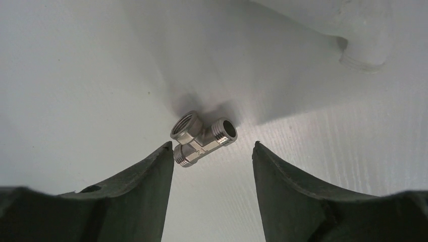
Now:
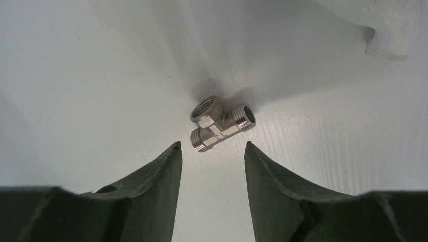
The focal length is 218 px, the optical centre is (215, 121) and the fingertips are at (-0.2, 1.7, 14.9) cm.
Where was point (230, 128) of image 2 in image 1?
[210, 143]
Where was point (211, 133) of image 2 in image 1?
[192, 148]
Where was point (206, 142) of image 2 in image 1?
[189, 158]
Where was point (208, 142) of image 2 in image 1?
[191, 158]
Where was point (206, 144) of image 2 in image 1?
[189, 160]
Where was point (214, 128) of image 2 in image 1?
[194, 144]
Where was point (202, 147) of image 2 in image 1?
[185, 163]
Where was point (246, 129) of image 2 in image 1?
[226, 144]
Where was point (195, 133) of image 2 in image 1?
[177, 149]
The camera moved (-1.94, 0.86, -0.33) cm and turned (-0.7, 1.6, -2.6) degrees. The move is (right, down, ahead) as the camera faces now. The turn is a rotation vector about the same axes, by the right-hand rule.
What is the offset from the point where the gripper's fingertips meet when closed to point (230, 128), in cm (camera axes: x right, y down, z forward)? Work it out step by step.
Match in image 1: (210, 143)
Lens distortion: small
Without the rotation = (210, 143) rotated by (0.7, -1.6, 2.6) degrees = (203, 140)
Disparity in x = 203 - 230 = -27 px
Pixels from centre = 203 - 215 = -12 px
Depth = (focal length × move right - pixels from centre × move ahead) / disparity = (218 × (-1.94) - (-12) × (-0.33)) / (-27) = (-422.92 - 3.96) / (-27) = -426.88 / (-27) = 15.8 cm
Right of the camera = (x - centre x) × depth / focal length = (230 - 215) × 15.8 / 218 = 1.1 cm
Down from the camera = (y - centre y) × depth / focal length = (128 - 121) × 15.8 / 218 = 0.5 cm
Offset = (right, down, depth) - fingertips = (1.1, 0.5, 15.8) - (-0.2, 1.7, 14.9) = (1.3, -1.2, 0.9) cm
If I closed now, would that point be between the fingertips? maybe
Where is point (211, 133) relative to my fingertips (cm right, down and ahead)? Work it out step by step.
Match in image 1: (192, 148)
Lens distortion: small
Without the rotation = (192, 148) rotated by (0.7, -1.6, 2.6) degrees = (185, 144)
Disparity in x = 185 - 211 = -26 px
Pixels from centre = 185 - 215 = -30 px
Depth = (focal length × move right - pixels from centre × move ahead) / disparity = (218 × (-1.94) - (-30) × (-0.33)) / (-26) = (-422.92 - 9.9) / (-26) = -432.82 / (-26) = 16.6 cm
Right of the camera = (x - centre x) × depth / focal length = (211 - 215) × 16.6 / 218 = -0.3 cm
Down from the camera = (y - centre y) × depth / focal length = (133 - 121) × 16.6 / 218 = 0.9 cm
Offset = (right, down, depth) - fingertips = (-0.3, 0.9, 16.6) - (-0.2, 1.7, 14.9) = (-0.1, -0.8, 1.7) cm
If I closed now, would that point be between the fingertips? no
